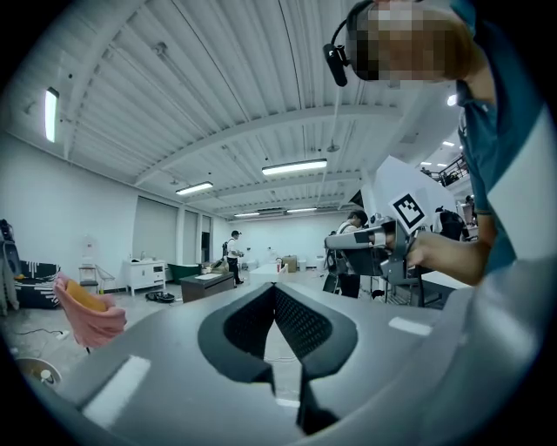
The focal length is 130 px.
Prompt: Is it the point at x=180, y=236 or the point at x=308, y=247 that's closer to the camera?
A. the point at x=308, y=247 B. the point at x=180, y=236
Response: B

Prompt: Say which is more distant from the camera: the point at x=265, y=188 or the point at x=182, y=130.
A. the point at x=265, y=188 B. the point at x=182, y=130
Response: A

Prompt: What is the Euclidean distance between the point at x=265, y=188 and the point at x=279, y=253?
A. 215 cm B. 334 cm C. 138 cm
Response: B

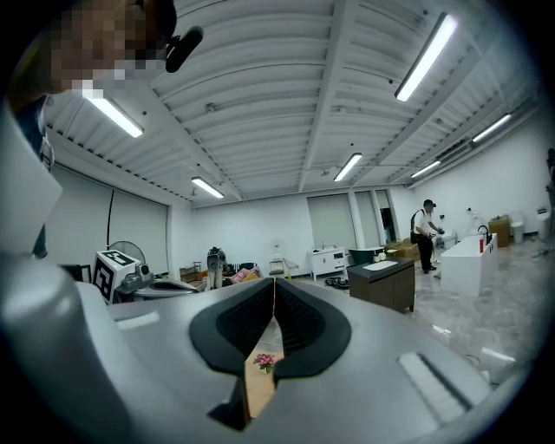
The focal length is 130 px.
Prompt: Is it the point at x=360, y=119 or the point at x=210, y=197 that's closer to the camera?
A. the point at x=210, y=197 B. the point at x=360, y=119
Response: B

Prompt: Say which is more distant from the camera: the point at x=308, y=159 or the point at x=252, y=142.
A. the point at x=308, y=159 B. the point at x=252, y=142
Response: A

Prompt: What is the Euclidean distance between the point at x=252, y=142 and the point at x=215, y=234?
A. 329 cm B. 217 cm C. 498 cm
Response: A

